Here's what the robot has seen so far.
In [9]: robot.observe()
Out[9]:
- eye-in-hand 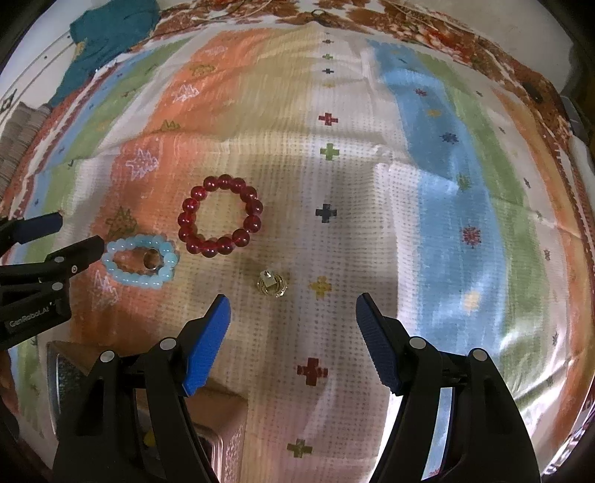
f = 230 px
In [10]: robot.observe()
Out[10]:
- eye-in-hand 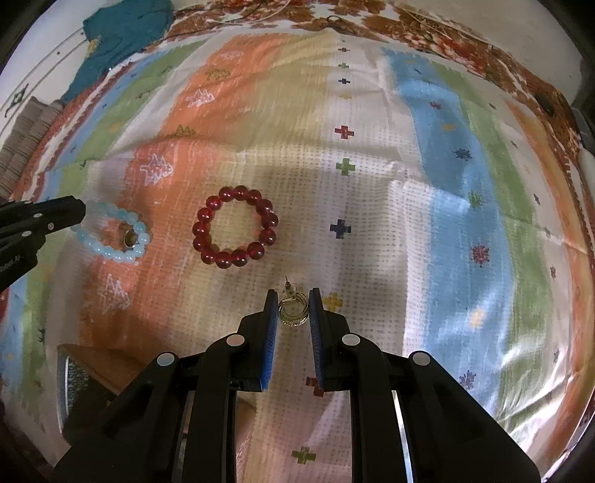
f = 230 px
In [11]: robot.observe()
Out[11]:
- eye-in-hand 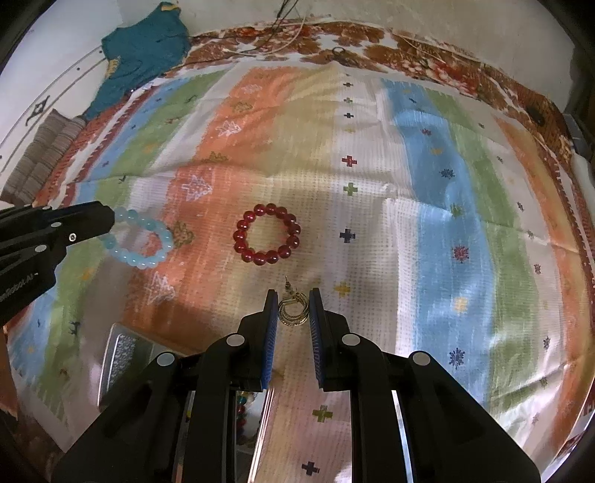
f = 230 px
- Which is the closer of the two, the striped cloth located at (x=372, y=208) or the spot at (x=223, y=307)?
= spot at (x=223, y=307)
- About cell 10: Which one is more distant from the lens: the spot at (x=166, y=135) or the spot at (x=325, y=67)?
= spot at (x=325, y=67)
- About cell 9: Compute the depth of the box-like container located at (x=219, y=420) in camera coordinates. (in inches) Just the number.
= 4.4
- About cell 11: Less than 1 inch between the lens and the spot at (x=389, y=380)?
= Nope
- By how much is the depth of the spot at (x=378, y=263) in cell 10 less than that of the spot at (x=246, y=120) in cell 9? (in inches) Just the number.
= 1.7
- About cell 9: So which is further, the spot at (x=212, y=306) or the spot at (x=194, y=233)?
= spot at (x=194, y=233)
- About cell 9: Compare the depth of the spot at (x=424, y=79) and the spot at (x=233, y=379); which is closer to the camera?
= spot at (x=233, y=379)
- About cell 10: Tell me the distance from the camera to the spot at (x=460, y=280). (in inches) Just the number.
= 6.2
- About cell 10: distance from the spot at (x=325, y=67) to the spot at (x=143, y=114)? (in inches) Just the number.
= 10.9
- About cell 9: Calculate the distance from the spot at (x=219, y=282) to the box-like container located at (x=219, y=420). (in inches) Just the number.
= 4.0
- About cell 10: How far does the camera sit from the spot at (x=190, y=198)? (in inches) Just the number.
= 7.6
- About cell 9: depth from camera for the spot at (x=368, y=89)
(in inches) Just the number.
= 9.1
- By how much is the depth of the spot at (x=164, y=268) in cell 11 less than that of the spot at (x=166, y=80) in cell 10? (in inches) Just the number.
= 1.9
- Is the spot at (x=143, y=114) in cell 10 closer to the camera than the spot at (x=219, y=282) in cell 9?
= Nope
